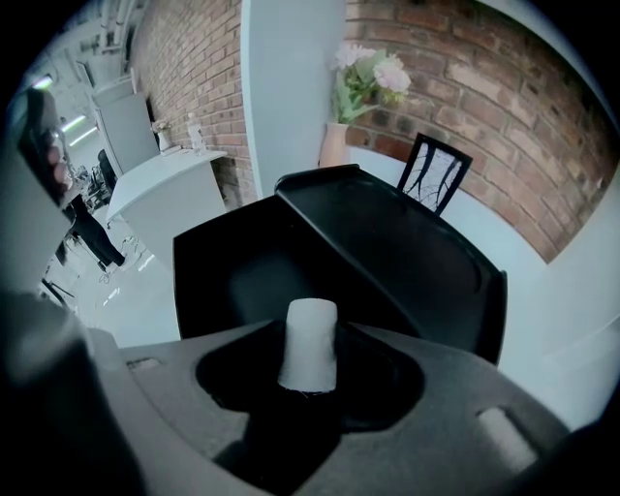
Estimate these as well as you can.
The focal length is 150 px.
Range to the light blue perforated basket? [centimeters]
Not in the image
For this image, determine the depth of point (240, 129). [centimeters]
~51.3cm
